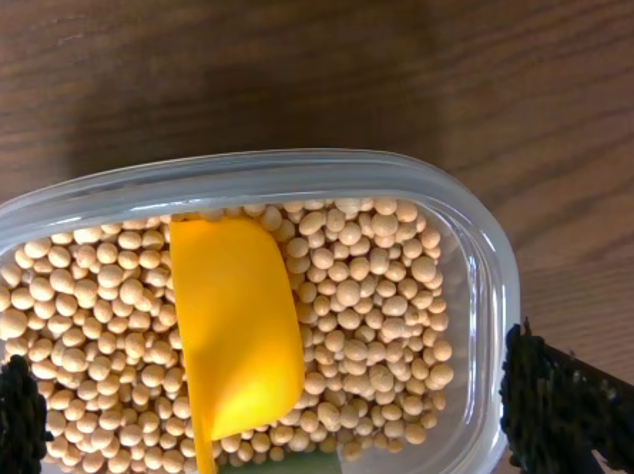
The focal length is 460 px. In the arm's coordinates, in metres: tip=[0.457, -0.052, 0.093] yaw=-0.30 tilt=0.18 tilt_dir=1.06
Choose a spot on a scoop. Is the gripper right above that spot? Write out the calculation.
Scoop: at (234, 296)
Spot straight below the gripper: (251, 315)
Offset right in the picture ≈ -0.005 m
Offset up in the picture ≈ 0.005 m
Picture right, in the arm's axes = (cos(yaw), sin(yaw)) = (cos(-0.30), sin(-0.30)) = (0.955, -0.296)
Picture up, in the arm's axes = (-sin(yaw), cos(yaw)) = (0.296, 0.955)
Move = offset right × picture right + offset up × picture up = -0.005 × (0.955, -0.296) + 0.005 × (0.296, 0.955) = (-0.003, 0.006) m
New position = tip + move = (0.457, -0.052) + (-0.003, 0.006) = (0.454, -0.046) m
Distance to move = √((-0.003)² + 0.006²) = 0.007 m
Lined up (within 0.02 m)? 0.007 < 0.02, so yes
